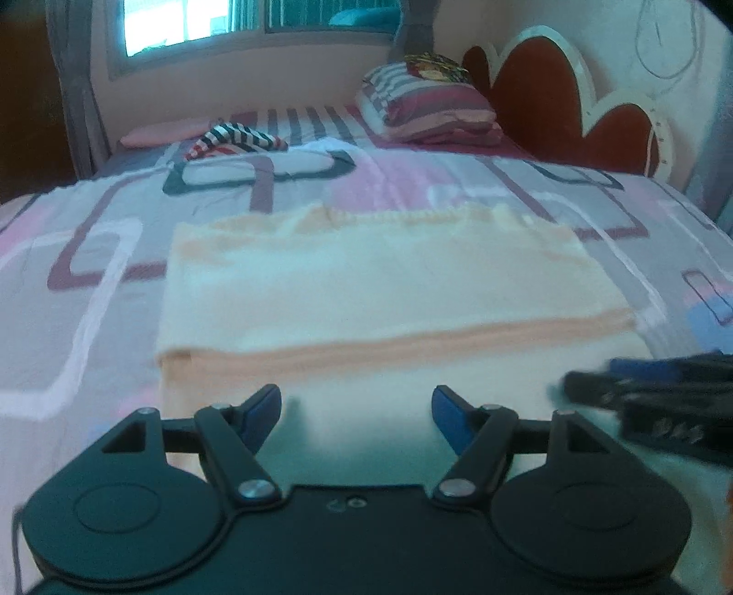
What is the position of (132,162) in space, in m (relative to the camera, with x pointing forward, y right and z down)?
(1.144, -0.992, -0.646)

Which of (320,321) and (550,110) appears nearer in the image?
(320,321)

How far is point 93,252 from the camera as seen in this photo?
279mm

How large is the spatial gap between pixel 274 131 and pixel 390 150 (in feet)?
3.631

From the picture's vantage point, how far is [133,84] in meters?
1.265

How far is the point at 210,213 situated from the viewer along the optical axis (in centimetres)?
33.1

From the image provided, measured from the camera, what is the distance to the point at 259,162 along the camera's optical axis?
41.9 centimetres

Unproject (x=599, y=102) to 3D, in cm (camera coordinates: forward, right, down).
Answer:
(81.8, 86.0, -74.4)

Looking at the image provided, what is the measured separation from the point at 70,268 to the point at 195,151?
703 mm

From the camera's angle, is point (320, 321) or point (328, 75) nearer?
point (320, 321)

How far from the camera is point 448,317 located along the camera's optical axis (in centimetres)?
23.4

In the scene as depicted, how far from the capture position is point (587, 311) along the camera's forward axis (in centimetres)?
24.9

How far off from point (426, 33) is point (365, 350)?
2043 mm

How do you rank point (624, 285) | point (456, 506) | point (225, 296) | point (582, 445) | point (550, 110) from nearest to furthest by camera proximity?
point (456, 506) < point (582, 445) < point (225, 296) < point (624, 285) < point (550, 110)

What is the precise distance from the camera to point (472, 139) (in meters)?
1.242

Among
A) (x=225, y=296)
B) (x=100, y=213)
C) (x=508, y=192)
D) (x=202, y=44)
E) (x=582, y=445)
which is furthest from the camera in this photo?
(x=202, y=44)

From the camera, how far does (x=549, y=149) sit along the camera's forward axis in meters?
1.151

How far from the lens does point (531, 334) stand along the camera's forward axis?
8.94 inches

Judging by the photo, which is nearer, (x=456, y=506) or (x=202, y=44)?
(x=456, y=506)

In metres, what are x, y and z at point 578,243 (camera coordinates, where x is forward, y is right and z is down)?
(0.325, 0.250, -0.076)

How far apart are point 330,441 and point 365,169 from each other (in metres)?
0.348

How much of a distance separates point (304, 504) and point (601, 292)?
0.327 meters

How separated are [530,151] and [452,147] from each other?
39.5 cm
